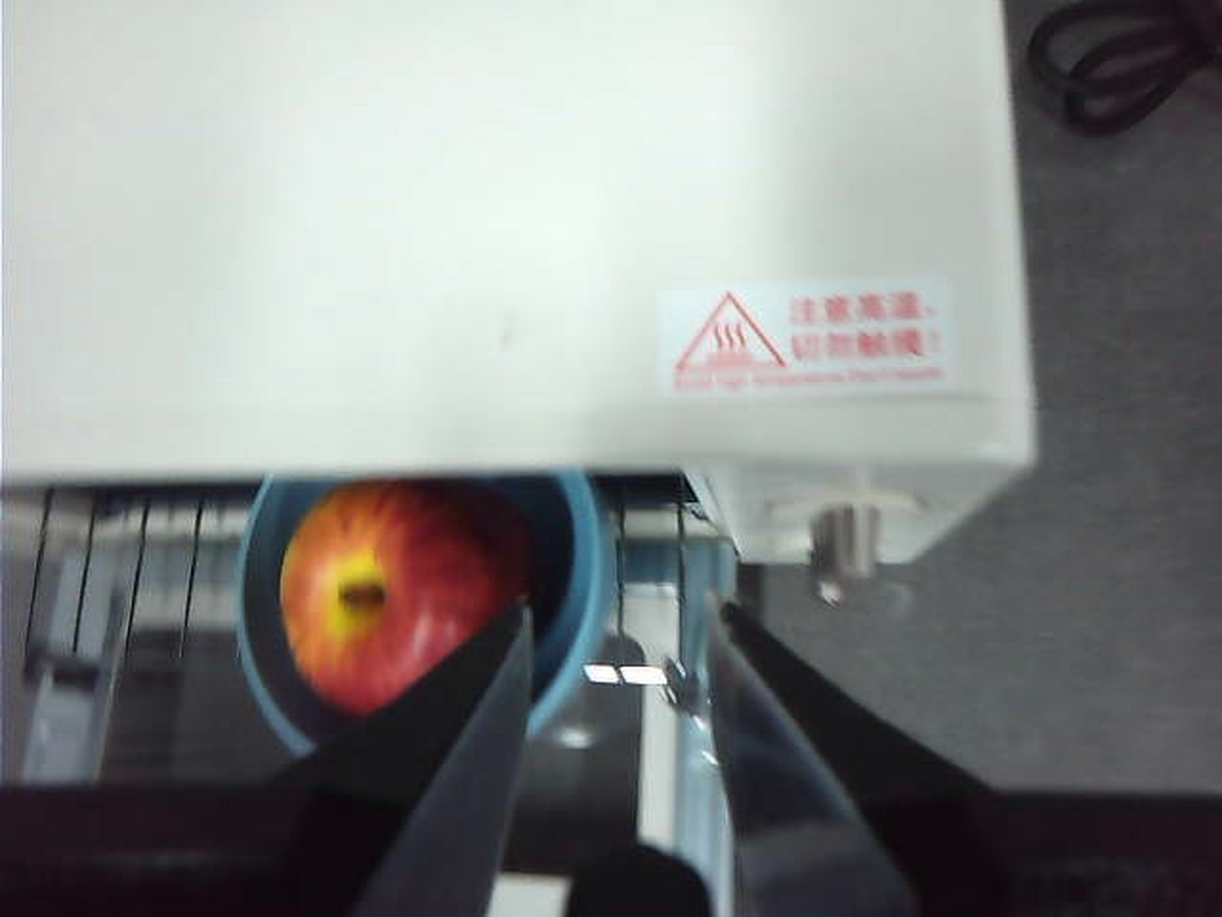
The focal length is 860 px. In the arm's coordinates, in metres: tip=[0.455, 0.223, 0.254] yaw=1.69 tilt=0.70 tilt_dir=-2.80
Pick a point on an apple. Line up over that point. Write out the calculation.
Apple: at (392, 595)
Going straight down, the gripper lands at: (655, 643)
Offset right in the image ≈ -0.083 m
Offset up in the image ≈ 0.020 m
Image right, in the arm's axes = (cos(yaw), sin(yaw)) = (cos(1.69), sin(1.69)) = (-0.119, 0.993)
Image up, in the arm's axes = (-sin(yaw), cos(yaw)) = (-0.993, -0.119)
Move = offset right * image right + offset up * image up = -0.083 * (-0.119, 0.993) + 0.020 * (-0.993, -0.119) = (-0.010, -0.085) m
New position = tip + move = (0.455, 0.223) + (-0.010, -0.085) = (0.445, 0.138) m
Length of the move = sqrt((-0.010)^2 + (-0.085)^2) = 0.086 m
Lined up before the move (within 0.02 m)? 0.086 >= 0.02, so no
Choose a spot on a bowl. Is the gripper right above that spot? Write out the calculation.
Bowl: at (575, 554)
Going straight down, the gripper lands at: (655, 643)
Offset right in the image ≈ -0.035 m
Offset up in the image ≈ 0.033 m
Image right, in the arm's axes = (cos(yaw), sin(yaw)) = (cos(1.69), sin(1.69)) = (-0.119, 0.993)
Image up, in the arm's axes = (-sin(yaw), cos(yaw)) = (-0.993, -0.119)
Move = offset right * image right + offset up * image up = -0.035 * (-0.119, 0.993) + 0.033 * (-0.993, -0.119) = (-0.029, -0.039) m
New position = tip + move = (0.455, 0.223) + (-0.029, -0.039) = (0.426, 0.184) m
Length of the move = sqrt((-0.029)^2 + (-0.039)^2) = 0.049 m
Lined up (within 0.02 m)? 0.049 >= 0.02, so no
